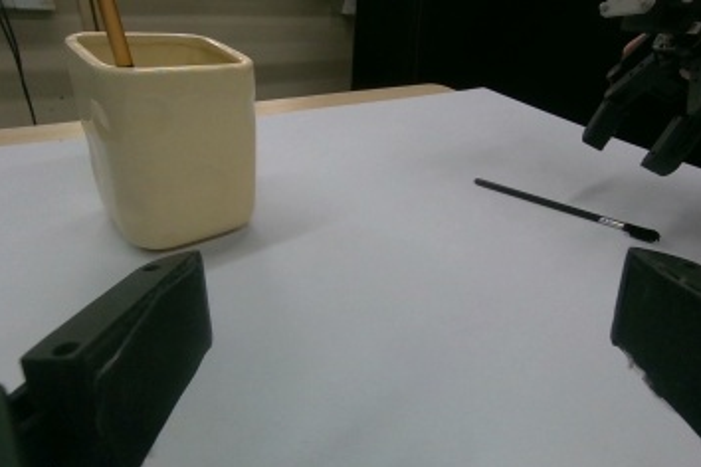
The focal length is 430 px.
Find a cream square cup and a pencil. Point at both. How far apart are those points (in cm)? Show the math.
Cream square cup: at (165, 109), depth ≈ 21.4 cm
Pencil: at (640, 232), depth ≈ 36.5 cm
Difference across the image ≈ 34.0 cm
Depth difference = 36.5 − 21.4 = 15.1 cm
Total distance = √(difference across the image² + depth difference²) = √(34.0² + 15.1²) = 37.2 cm
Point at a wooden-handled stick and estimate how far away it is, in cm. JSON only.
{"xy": [113, 34], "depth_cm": 19.0}
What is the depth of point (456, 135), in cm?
50.8
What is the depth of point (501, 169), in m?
0.445
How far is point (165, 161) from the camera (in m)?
0.228
